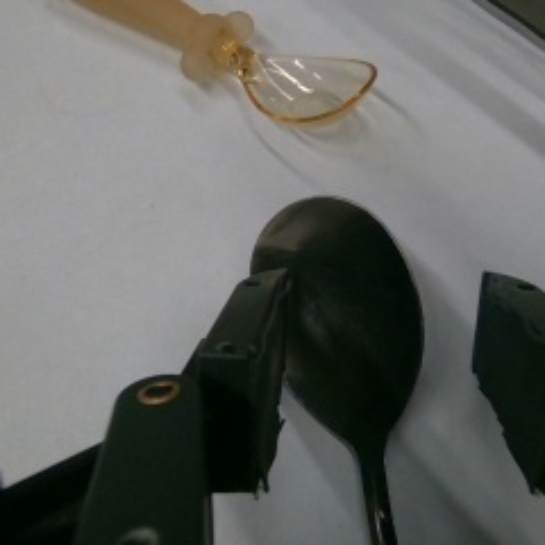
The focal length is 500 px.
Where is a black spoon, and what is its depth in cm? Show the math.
Pixel: (341, 282)
Endpoints: (291, 389), (422, 349)
Size in pixels = sqrt((422 - 291)^2 + (389 - 349)^2) = 137 px
True size ≈ 2.6 cm
Distance = focal length * true size / size in pixels = 500 * 2.6 / 137 = 9.5 cm
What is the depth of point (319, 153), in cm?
13.5
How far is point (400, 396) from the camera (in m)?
0.092
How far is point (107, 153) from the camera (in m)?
0.139
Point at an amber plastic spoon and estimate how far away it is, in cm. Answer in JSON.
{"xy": [307, 87], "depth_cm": 14.4}
